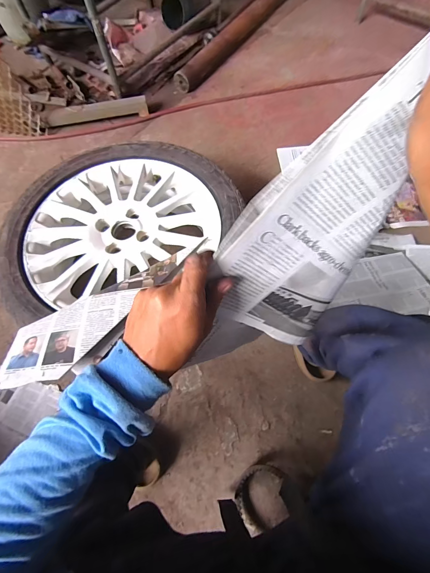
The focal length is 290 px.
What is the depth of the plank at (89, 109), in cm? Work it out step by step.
Opposite edges: (42, 118), (147, 105)
Actual size ≈ 40.5 cm
Size in pixels = √((147 − 42)² + (118 − 105)²) = 106 px
Depth = focal length × actual size ÷ size in pixels = 290 × 40.5 ÷ 106 = 110.8 cm
